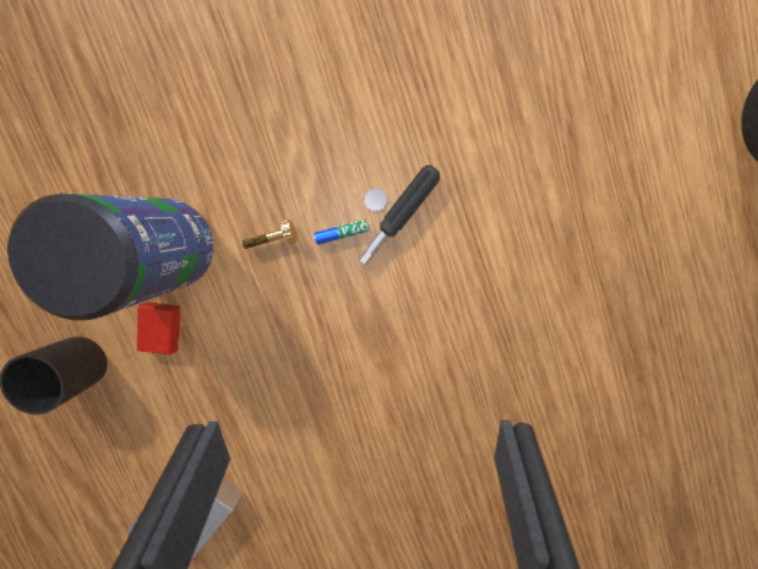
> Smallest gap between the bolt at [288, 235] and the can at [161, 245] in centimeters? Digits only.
2.6
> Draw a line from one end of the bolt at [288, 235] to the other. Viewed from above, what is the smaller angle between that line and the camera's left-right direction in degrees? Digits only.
16
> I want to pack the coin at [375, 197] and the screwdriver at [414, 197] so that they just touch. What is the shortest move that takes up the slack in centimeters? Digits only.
0.7
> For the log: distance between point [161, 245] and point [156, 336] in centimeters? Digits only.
11.3
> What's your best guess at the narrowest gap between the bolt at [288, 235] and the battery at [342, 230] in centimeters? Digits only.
1.4
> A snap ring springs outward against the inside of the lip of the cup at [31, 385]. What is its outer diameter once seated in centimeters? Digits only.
4.4
